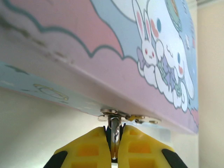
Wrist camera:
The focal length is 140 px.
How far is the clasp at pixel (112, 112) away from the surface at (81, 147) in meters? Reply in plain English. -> It's about 0.025 m.
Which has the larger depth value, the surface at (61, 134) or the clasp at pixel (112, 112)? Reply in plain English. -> The surface at (61, 134) is the farther one.
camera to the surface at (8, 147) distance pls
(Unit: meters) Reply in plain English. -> Around 0.086 m.
